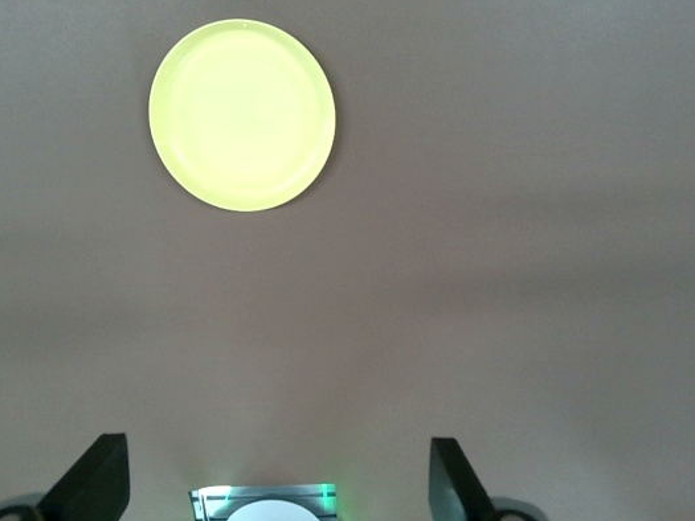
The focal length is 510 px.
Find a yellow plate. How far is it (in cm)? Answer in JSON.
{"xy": [242, 109], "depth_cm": 51.9}
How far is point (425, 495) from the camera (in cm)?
68.9
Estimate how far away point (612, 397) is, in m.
0.64
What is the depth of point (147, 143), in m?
0.53
